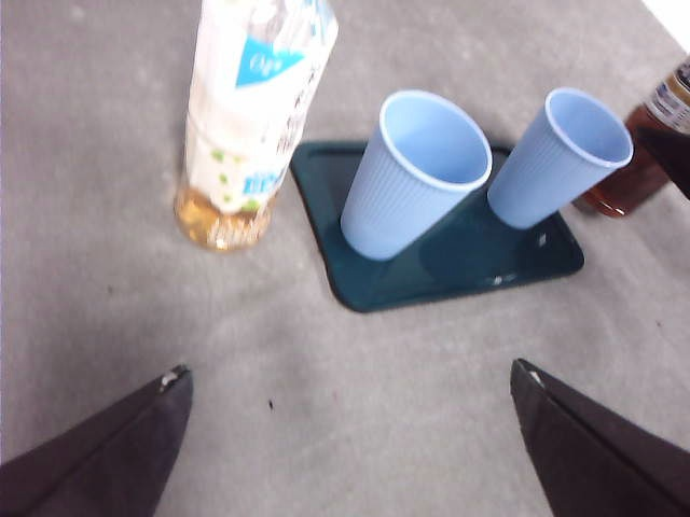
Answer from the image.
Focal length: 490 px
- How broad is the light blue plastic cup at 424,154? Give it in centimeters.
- 7.3cm
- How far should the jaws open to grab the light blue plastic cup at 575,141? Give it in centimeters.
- 7.2cm
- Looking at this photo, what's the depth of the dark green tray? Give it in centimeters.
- 43.3cm
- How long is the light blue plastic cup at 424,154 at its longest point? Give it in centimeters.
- 12.3cm
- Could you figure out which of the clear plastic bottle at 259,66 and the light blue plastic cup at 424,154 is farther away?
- the light blue plastic cup
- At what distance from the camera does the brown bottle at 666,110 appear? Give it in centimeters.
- 41.1cm
